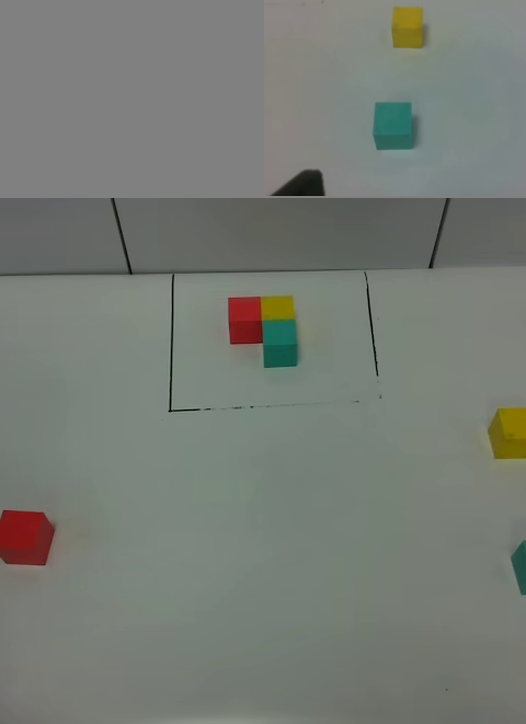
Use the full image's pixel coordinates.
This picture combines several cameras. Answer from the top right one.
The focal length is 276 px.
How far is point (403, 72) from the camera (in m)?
0.425
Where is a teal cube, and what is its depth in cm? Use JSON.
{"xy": [393, 124], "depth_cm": 33.2}
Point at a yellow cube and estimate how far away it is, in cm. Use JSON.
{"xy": [408, 26], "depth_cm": 41.6}
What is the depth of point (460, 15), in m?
0.497
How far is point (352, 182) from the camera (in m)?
0.333
